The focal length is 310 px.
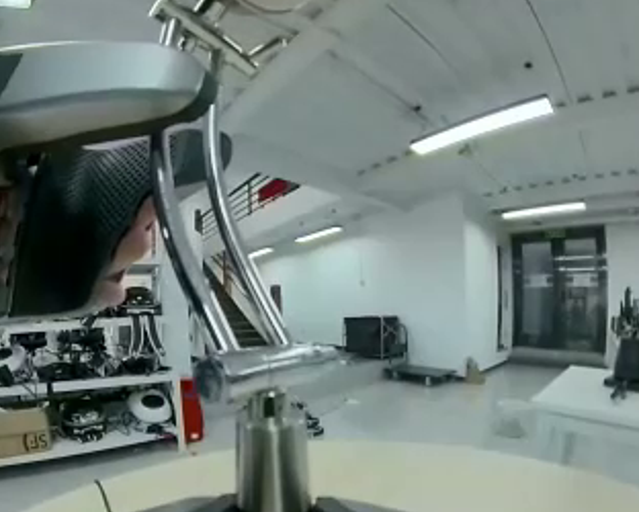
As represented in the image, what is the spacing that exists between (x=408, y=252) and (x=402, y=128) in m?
2.223

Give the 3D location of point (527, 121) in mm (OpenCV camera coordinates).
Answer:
(2116, -1472, 2965)

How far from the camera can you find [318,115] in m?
3.090

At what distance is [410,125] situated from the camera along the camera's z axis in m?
3.279

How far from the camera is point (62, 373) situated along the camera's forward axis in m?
1.526

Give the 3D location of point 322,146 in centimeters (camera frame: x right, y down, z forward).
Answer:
(4.8, -128.1, 368.7)

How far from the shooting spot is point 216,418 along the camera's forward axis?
256.7 centimetres

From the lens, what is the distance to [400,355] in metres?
4.761

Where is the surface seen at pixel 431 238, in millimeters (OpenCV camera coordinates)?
(1724, -309, 4824)

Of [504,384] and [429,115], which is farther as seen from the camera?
[504,384]

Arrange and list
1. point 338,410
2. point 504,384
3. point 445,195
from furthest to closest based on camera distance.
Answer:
point 445,195
point 504,384
point 338,410

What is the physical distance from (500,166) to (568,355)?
12.390 feet

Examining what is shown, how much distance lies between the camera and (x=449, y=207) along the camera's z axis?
4.699m

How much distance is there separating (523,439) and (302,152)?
375.7 centimetres

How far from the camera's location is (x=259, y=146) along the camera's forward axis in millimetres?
3474

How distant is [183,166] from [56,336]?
8.185ft

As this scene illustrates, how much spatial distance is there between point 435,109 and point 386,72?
712 millimetres

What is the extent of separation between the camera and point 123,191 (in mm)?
128

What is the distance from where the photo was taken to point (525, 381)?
13.029 feet

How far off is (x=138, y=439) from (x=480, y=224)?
5441 millimetres

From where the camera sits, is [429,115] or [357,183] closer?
[429,115]

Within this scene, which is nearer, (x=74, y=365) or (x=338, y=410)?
(x=74, y=365)

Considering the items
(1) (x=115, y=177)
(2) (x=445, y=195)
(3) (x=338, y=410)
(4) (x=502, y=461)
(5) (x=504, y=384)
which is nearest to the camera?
(1) (x=115, y=177)
